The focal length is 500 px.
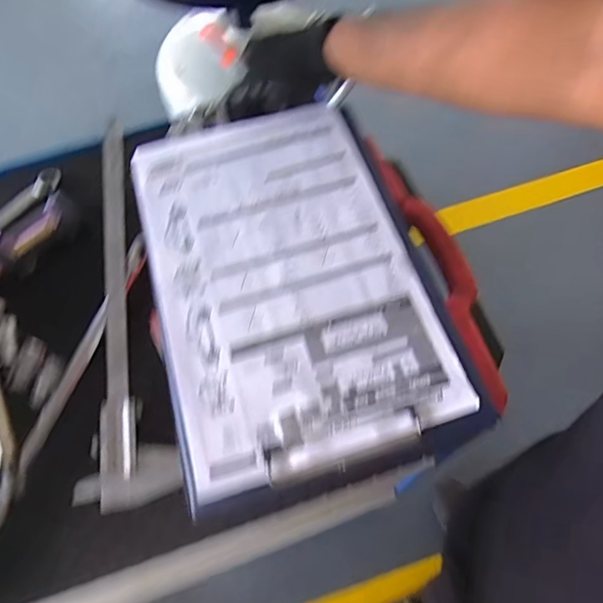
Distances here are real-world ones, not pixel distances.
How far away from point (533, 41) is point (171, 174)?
330mm

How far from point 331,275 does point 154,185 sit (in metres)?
0.203

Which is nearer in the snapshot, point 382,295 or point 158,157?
point 382,295

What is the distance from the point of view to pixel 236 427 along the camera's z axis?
1.225 feet

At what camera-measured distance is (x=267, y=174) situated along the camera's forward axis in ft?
1.585

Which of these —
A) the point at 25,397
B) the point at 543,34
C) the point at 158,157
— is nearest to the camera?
the point at 543,34

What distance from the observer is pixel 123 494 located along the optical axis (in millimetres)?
409

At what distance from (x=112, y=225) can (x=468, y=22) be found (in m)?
0.371

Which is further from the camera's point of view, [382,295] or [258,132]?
[258,132]

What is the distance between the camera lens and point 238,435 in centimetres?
37.0

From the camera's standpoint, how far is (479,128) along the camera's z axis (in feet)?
1.561

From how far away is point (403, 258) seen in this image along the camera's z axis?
429 mm

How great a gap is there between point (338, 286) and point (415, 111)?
0.191m

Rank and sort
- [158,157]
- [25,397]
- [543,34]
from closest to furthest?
[543,34], [25,397], [158,157]

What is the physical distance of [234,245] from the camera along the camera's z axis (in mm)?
448

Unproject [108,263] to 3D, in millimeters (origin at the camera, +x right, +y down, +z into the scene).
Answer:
(-193, -38, 494)

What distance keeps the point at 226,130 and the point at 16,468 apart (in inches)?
14.75

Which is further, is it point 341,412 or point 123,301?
point 123,301

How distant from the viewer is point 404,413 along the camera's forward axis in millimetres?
366

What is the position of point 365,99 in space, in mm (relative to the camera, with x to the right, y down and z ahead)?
(63, -198, 488)

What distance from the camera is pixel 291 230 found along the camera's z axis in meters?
0.453

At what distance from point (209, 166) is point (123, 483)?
30.4 cm

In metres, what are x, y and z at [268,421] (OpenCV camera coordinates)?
(-0.025, 0.090, 0.374)
